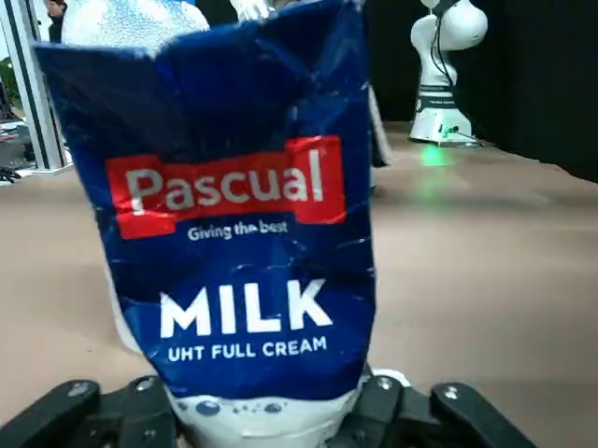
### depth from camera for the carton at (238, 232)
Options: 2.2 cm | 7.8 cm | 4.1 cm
7.8 cm

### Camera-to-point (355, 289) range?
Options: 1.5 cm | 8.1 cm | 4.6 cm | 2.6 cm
8.1 cm

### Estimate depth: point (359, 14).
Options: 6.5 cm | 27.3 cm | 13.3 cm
6.5 cm

